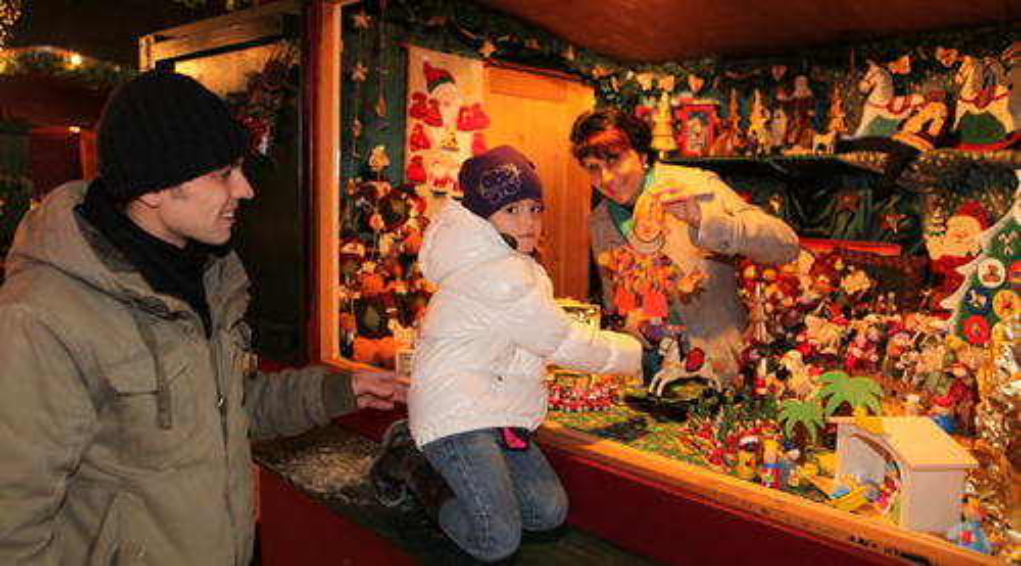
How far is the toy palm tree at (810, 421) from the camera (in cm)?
196.9
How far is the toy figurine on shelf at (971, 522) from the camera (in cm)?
156.6
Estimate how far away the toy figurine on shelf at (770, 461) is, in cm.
184.0
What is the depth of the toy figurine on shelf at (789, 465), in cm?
187.8
